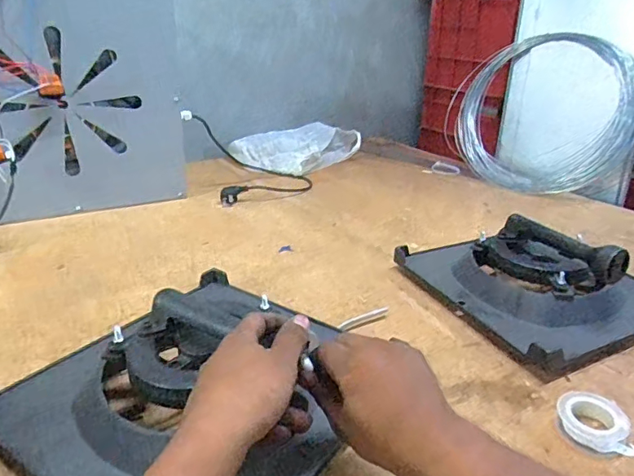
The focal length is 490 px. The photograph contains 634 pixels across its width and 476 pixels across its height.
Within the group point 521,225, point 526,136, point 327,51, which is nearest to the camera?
point 521,225

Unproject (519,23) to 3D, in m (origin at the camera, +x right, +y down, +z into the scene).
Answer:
(0.538, -0.571, 1.224)

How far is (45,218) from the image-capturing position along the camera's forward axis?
0.911 m

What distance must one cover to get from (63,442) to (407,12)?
1492 millimetres

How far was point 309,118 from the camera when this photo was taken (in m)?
1.508

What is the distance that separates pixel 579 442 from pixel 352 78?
1315 mm

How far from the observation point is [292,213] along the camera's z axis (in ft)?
3.273

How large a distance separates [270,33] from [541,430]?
1198mm

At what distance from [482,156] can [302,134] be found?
0.503 m

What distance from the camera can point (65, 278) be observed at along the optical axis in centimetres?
72.7

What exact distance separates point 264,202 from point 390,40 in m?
0.827

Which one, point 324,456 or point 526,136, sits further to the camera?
point 526,136

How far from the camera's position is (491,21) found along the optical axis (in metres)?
1.345

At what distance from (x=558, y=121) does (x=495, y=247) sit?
26.97 inches

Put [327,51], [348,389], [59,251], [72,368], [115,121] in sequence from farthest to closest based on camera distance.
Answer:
[327,51]
[115,121]
[59,251]
[72,368]
[348,389]

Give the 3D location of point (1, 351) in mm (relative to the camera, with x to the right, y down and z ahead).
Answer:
(-345, 123, 576)

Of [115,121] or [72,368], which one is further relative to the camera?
[115,121]

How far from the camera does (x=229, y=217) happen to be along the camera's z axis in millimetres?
952

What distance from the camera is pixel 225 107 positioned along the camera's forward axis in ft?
4.532

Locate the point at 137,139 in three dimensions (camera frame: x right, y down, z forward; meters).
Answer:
(-0.348, -0.193, 0.968)

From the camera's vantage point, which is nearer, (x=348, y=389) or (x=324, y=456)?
(x=348, y=389)

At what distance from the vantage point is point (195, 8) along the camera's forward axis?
1.228 m

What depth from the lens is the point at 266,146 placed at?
1.326 m
